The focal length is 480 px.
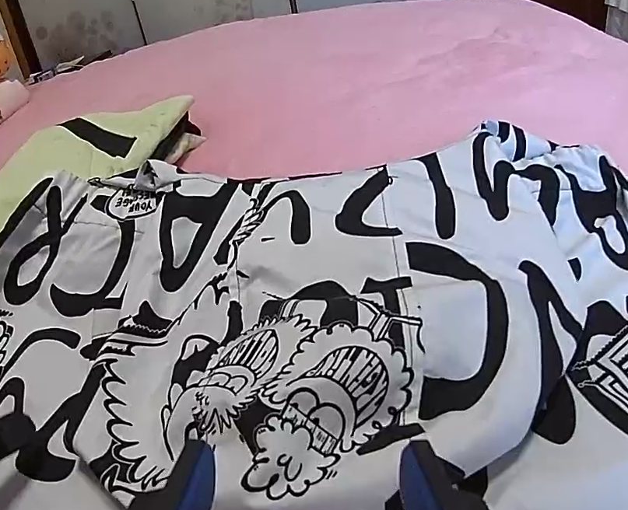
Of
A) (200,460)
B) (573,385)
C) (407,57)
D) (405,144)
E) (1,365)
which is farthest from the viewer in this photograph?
(407,57)

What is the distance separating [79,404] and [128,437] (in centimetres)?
4.5

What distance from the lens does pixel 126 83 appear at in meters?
0.942

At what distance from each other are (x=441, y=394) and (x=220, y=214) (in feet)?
0.636

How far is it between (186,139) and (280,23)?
819 millimetres

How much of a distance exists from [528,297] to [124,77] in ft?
3.479

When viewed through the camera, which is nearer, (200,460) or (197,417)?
(200,460)

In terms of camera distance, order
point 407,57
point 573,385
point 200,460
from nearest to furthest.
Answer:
point 200,460 < point 573,385 < point 407,57

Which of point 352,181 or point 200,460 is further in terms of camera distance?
point 352,181

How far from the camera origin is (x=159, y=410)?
20.4cm

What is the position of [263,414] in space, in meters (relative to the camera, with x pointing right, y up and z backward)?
(-0.018, -0.057, -0.162)

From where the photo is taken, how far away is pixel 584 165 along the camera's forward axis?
291 millimetres

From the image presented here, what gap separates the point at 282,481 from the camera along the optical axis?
0.144 metres

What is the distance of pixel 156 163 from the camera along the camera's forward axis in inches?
14.50

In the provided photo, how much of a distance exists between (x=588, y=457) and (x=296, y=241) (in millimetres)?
179

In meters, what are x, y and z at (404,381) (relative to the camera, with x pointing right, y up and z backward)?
(0.034, -0.047, -0.172)

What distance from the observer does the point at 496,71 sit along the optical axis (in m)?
0.588

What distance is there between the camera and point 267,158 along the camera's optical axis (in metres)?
0.448

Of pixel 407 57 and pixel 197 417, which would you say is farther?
pixel 407 57

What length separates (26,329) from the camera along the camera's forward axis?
0.906 ft

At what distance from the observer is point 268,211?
28.4 cm

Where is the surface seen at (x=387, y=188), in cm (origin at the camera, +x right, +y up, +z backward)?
(4.4, 4.1, -28.2)

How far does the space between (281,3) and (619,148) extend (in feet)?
5.935
